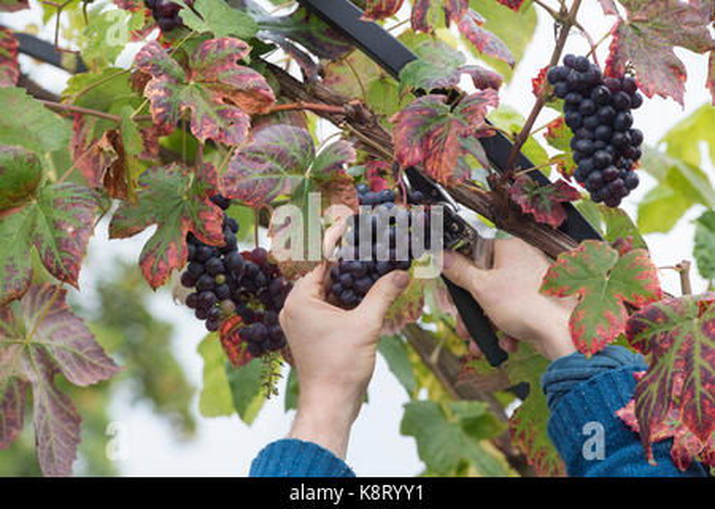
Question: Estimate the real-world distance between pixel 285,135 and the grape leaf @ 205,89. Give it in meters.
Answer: 0.09 m

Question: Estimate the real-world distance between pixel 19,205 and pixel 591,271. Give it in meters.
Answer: 0.55 m

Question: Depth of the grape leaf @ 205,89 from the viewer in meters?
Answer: 1.24 m

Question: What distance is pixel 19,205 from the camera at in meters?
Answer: 1.25 m

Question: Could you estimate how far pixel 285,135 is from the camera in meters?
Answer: 1.23 m

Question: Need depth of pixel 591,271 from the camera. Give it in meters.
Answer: 1.25 m

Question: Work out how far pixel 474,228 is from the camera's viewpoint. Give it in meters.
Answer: 1.32 m

